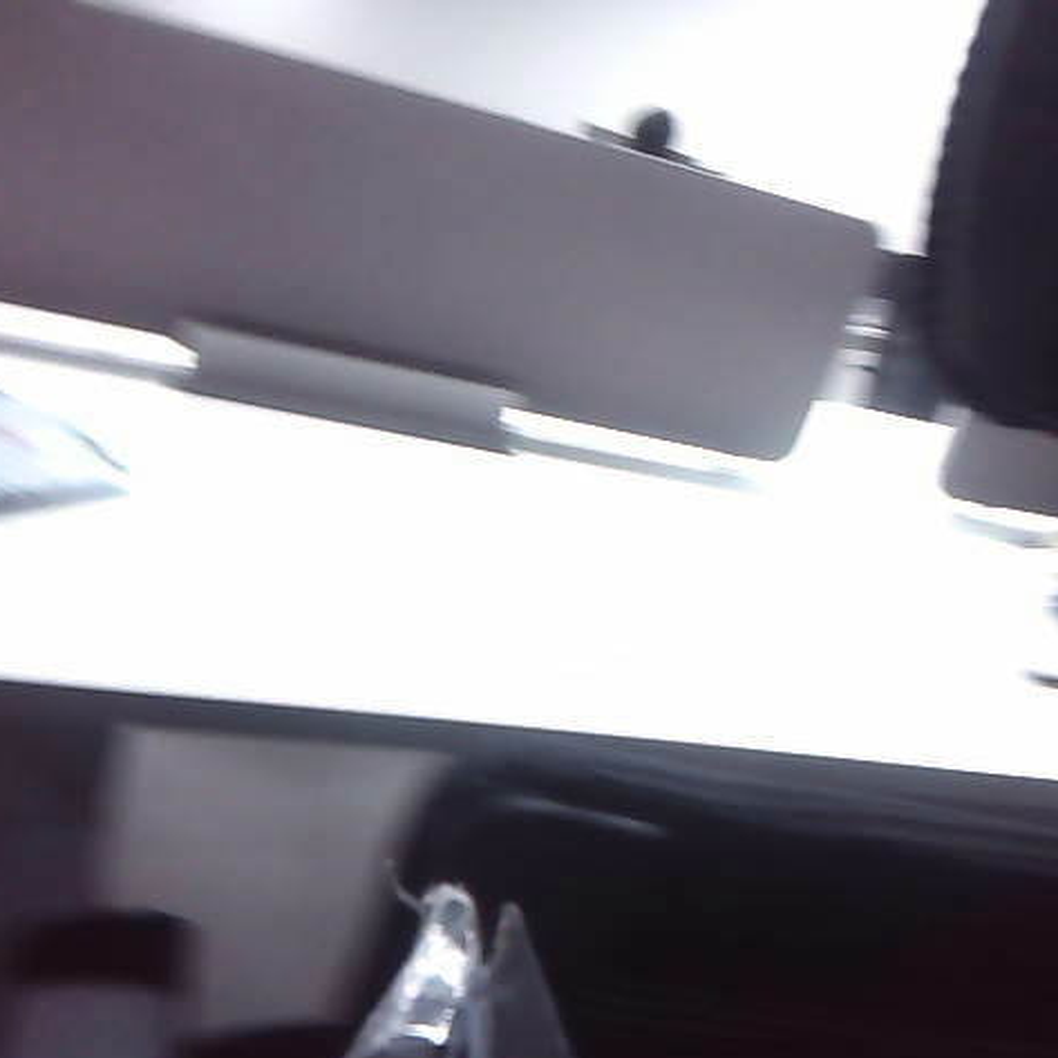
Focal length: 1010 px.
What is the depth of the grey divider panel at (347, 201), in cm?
105.9
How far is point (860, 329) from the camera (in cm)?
130.0
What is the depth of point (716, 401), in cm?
130.3
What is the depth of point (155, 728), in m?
0.54
